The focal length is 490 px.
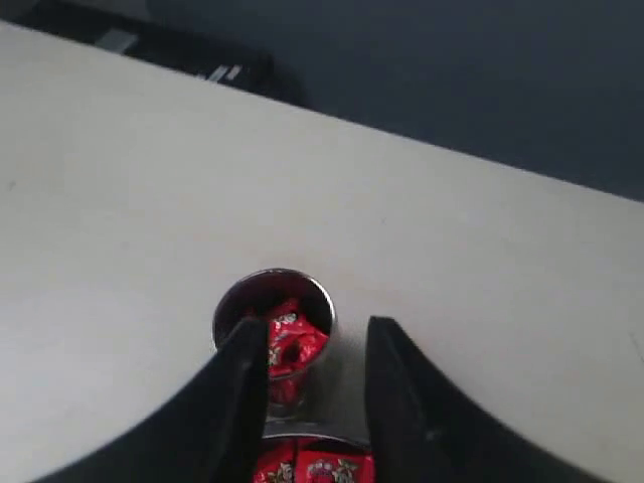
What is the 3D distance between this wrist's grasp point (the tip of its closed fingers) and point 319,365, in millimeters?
149

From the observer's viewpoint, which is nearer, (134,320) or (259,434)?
(259,434)

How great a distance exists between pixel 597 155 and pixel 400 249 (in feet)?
1.54

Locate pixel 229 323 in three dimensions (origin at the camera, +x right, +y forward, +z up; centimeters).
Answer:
(-5.1, 28.2, -5.9)

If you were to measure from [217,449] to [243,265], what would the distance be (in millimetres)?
318

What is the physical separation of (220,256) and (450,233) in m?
0.18

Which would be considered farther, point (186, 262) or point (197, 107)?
point (197, 107)

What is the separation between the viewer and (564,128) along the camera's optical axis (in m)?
0.69

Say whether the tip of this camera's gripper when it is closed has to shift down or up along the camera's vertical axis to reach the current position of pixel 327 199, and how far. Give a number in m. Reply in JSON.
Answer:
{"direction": "up", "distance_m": 0.049}

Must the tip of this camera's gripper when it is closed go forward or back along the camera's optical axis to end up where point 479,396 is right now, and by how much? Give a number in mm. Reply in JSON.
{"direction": "forward", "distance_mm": 186}

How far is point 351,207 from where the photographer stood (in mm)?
411

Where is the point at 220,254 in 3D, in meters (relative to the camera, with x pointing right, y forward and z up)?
(-0.078, 0.388, -0.027)

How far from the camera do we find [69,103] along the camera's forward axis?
528 millimetres

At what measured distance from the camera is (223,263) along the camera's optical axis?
0.38 m

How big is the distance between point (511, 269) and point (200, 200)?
25.6 cm

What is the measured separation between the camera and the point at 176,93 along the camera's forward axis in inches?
20.80

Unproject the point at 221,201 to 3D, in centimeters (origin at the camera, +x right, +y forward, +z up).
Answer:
(-8.4, 42.3, 1.5)

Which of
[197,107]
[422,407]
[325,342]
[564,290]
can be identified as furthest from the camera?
[197,107]

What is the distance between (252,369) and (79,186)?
1.348ft

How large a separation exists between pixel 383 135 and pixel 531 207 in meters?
0.14

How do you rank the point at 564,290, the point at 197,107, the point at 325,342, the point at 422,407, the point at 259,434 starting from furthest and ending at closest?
the point at 197,107, the point at 564,290, the point at 325,342, the point at 259,434, the point at 422,407

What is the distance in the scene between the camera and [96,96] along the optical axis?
0.53 m

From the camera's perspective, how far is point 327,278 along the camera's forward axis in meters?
0.37

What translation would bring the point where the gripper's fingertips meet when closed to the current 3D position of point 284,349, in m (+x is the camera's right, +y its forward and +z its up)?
(-0.019, 0.151, -0.039)

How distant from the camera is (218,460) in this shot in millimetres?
63

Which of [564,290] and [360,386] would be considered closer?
[360,386]

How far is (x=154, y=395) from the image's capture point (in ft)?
1.04
